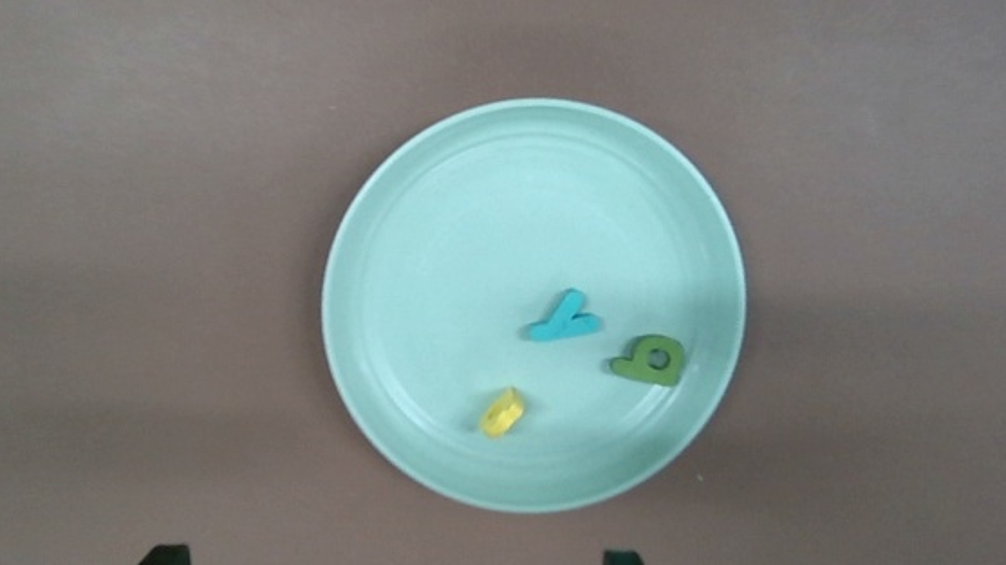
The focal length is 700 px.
> If the camera can't move and both are equally far away, which of the green plate at pixel column 445, row 275 or the olive letter at pixel column 647, row 360 would need a more wide-angle setting to fill the picture?
the green plate
> Should the robot plan a narrower path for the green plate at pixel column 445, row 275 than for the olive letter at pixel column 647, row 360?
no
